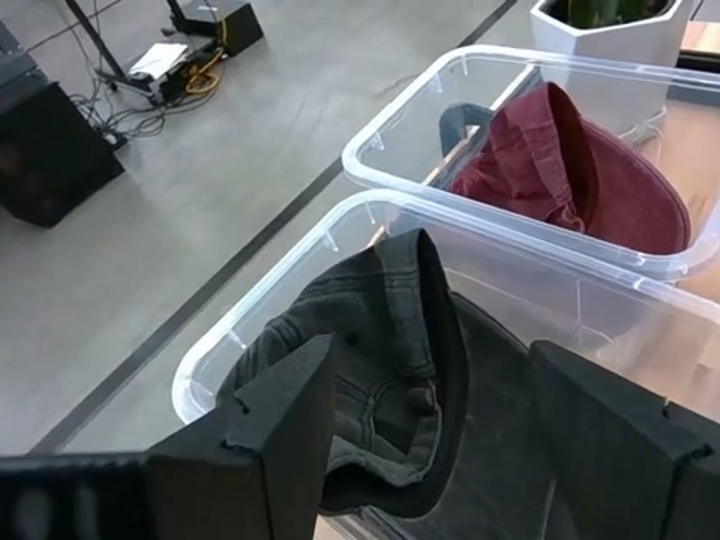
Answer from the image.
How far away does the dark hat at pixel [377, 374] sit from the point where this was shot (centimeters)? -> 32.6 cm
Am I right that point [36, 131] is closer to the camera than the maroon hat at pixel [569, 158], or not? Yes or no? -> no
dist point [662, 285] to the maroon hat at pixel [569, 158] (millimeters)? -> 166 mm
